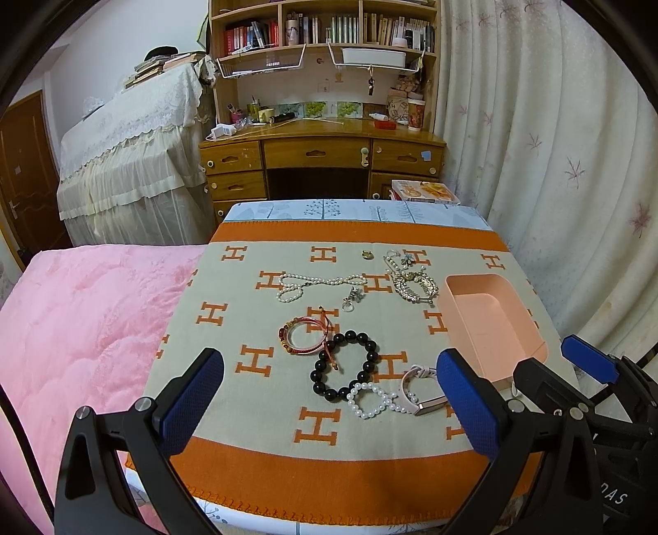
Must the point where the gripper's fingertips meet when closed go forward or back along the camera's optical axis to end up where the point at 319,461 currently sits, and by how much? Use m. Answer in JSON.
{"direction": "forward", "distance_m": 0.087}

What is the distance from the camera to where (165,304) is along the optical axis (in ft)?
1.775

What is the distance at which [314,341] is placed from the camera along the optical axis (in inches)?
12.95

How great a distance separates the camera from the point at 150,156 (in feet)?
3.113

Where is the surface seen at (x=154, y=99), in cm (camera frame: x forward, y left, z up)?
(87.4, 94.7, 98.7)

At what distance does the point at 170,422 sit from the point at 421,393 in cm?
28.1

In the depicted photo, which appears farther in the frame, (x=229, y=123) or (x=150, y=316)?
(x=229, y=123)

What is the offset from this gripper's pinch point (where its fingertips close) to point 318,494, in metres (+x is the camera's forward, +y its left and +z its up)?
(0.058, 0.009, -0.184)

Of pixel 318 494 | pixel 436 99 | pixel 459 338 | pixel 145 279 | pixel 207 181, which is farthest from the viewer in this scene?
pixel 207 181

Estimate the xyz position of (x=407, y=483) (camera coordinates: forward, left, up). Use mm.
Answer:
(191, -84, -214)

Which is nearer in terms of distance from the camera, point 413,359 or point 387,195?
point 413,359

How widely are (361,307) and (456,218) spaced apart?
0.386 m

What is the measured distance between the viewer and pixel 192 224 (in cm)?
122.6

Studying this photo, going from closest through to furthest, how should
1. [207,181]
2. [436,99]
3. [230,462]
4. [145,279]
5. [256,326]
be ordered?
[230,462]
[256,326]
[145,279]
[436,99]
[207,181]

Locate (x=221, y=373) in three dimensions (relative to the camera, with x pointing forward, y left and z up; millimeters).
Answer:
(104, 49, -43)

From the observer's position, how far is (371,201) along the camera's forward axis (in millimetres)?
612

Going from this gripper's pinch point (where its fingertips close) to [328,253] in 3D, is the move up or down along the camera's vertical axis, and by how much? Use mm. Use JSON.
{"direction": "up", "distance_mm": 83}

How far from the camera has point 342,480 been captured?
200 mm

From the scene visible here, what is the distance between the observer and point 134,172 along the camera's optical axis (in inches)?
39.03

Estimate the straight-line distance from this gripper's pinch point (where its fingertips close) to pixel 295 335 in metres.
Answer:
0.213

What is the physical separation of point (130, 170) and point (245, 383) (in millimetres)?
1409

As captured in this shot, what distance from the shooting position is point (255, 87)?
1205 millimetres

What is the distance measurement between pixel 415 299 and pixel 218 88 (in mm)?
1462

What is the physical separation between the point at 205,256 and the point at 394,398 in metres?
0.421

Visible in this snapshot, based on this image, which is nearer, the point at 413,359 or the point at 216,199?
the point at 413,359

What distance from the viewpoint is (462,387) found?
8.2 cm

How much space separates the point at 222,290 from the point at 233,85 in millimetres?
1482
